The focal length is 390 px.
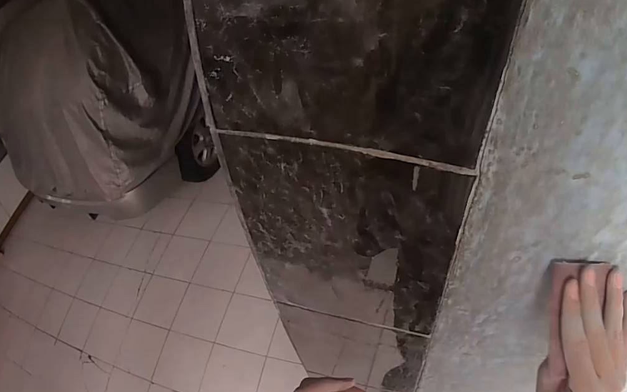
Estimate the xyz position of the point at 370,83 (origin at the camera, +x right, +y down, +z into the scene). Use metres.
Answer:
(0.030, -0.067, 0.222)

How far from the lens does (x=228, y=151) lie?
309mm

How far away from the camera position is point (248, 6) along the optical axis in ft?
0.698

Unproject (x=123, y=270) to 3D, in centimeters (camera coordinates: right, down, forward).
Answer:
(-132.6, 40.8, 237.0)

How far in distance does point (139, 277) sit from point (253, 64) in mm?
2443

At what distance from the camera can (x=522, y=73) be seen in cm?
17.8

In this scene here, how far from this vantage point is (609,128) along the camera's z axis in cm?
17.2

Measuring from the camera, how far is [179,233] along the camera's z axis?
2.530 metres

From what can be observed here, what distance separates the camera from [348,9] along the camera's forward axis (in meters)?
0.194

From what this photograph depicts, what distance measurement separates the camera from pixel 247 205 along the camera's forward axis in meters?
0.351

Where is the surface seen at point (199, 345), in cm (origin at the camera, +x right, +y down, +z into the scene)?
(-65.7, 74.6, 191.4)

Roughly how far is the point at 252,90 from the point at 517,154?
0.583ft

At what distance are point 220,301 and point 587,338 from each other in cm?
205.1

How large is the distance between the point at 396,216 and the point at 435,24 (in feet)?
0.504

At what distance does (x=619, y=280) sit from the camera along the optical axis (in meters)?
0.226

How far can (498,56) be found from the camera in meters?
0.178
